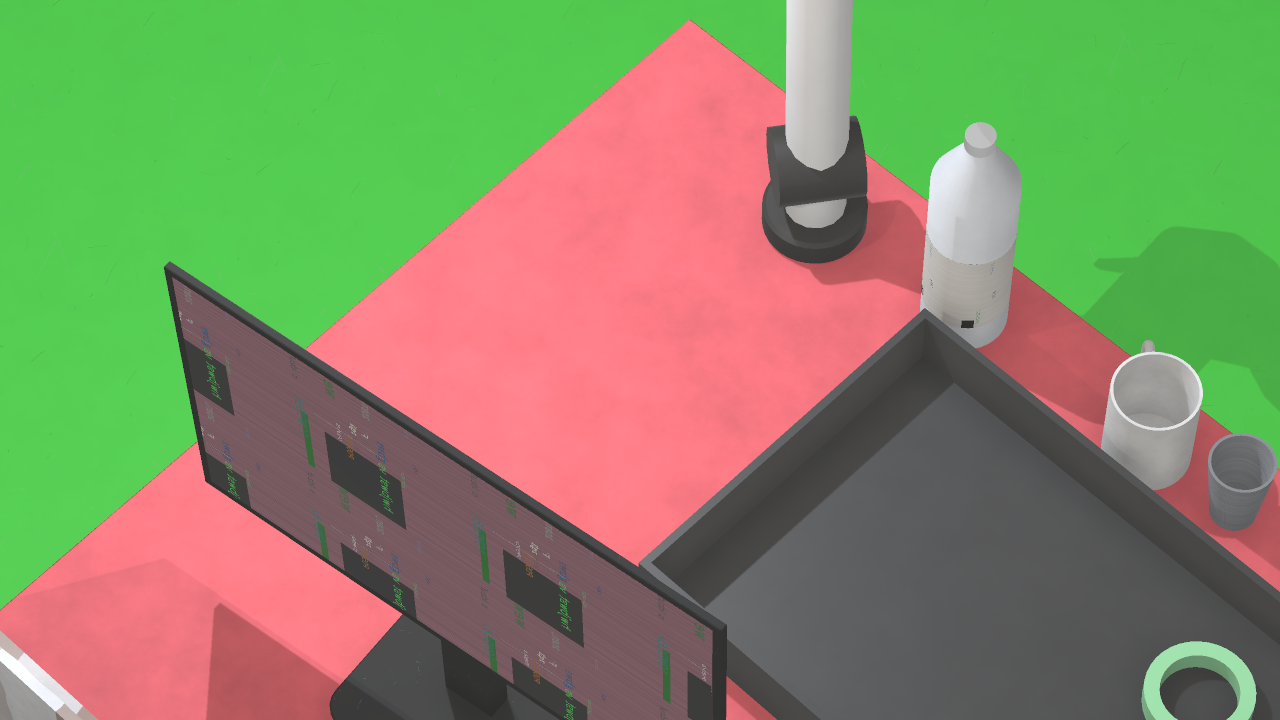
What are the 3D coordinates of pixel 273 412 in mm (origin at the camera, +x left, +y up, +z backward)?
(327, -47, -3846)

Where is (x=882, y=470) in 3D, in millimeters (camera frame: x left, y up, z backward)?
(-237, -108, -4225)

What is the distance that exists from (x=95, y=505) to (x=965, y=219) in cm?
149.9

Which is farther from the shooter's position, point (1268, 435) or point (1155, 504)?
point (1268, 435)

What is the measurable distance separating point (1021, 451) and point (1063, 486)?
56mm

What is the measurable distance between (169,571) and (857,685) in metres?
0.68

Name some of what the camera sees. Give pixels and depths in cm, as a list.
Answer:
- cup (1239,479): 419.3 cm
- mug (1153,416): 425.3 cm

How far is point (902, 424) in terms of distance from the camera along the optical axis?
4.25 metres

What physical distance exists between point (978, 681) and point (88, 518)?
58.25 inches

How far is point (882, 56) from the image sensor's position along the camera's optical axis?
554.5 cm

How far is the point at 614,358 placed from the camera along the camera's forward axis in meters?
4.30

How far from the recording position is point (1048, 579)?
4159 millimetres

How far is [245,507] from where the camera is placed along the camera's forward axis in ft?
13.34

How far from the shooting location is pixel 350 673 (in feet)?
13.48

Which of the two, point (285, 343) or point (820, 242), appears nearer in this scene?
point (285, 343)

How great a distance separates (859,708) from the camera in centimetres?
408.8

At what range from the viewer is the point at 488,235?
4380 mm
